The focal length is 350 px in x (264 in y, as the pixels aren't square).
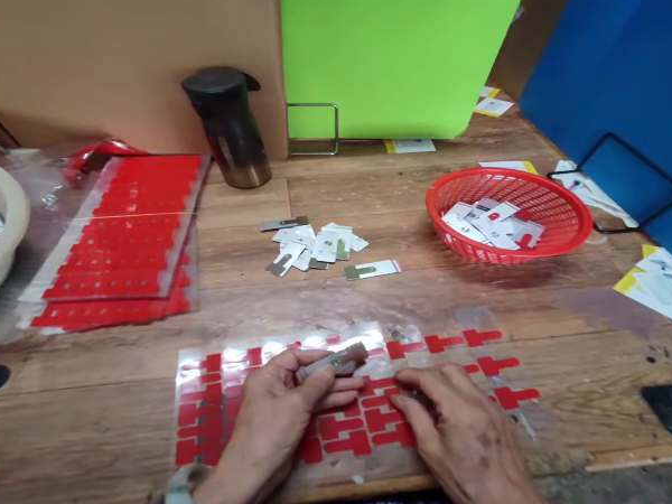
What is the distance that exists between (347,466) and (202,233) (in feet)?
1.16

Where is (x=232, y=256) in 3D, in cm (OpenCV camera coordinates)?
(-12.9, 0.6, 42.8)

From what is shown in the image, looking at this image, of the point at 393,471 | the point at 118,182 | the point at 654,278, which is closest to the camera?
the point at 393,471

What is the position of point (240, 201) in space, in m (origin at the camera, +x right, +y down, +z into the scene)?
(-0.136, -0.095, 0.486)

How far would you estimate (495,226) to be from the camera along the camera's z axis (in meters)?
0.43

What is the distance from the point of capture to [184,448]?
29.7cm

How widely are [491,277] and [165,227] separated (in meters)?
0.41

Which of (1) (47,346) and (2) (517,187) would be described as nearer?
(1) (47,346)

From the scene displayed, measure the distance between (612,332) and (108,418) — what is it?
1.613 ft

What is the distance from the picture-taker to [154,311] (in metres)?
0.37

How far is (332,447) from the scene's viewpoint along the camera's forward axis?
30.0 cm

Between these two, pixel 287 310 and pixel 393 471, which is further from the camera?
pixel 287 310

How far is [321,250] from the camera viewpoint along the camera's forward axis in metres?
0.42

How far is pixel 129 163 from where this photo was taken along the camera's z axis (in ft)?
1.73

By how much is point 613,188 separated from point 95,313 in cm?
67.6

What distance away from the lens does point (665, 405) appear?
0.33 meters

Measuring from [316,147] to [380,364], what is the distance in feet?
1.48

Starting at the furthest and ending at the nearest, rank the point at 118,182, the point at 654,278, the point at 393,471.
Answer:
the point at 118,182
the point at 654,278
the point at 393,471

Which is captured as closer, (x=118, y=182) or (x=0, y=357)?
(x=0, y=357)

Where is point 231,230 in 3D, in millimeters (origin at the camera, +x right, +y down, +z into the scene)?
(-138, -39, 455)

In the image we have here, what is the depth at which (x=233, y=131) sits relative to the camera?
42.1 cm

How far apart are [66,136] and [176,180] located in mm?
195

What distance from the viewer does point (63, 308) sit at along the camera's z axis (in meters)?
0.38
